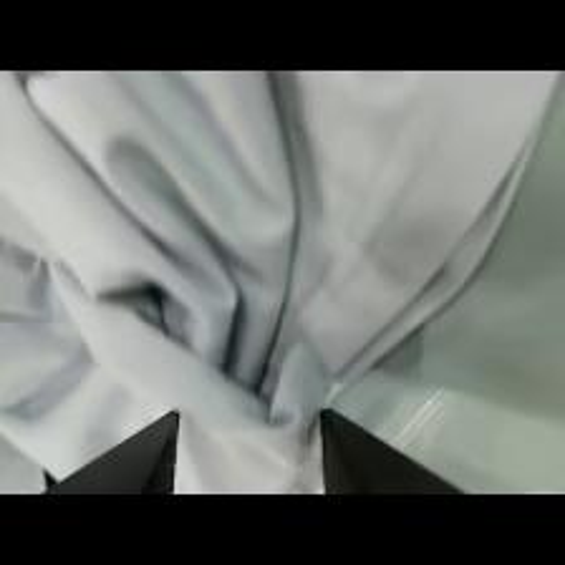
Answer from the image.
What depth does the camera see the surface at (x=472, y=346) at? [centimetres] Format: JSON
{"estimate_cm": 14.4}
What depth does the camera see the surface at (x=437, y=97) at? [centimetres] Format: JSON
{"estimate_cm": 12.1}
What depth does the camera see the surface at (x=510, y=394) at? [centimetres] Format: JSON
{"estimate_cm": 14.3}
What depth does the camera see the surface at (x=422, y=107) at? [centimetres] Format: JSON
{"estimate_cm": 12.5}
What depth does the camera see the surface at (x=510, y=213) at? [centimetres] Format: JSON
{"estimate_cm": 12.2}
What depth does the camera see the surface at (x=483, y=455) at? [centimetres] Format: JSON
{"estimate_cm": 15.7}
